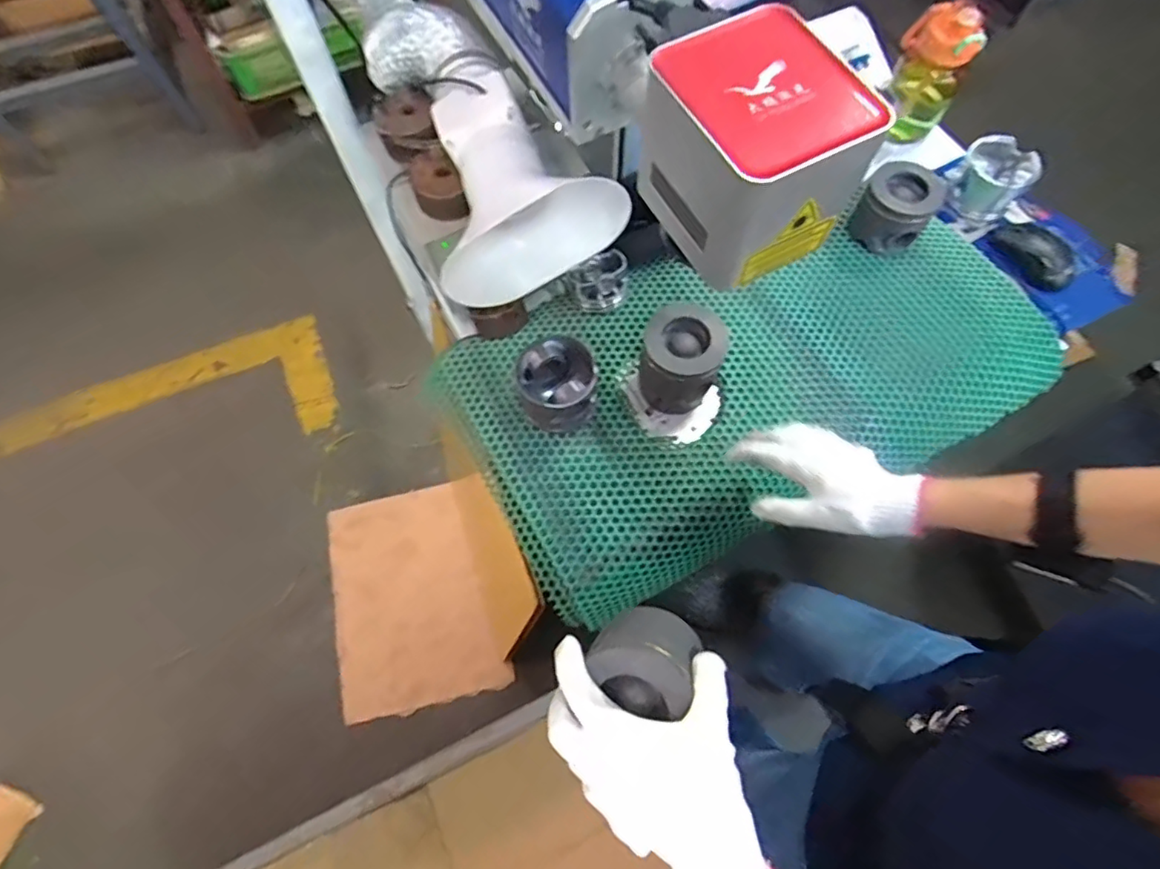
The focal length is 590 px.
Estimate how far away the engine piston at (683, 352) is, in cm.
66.3
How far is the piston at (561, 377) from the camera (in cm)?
66.7
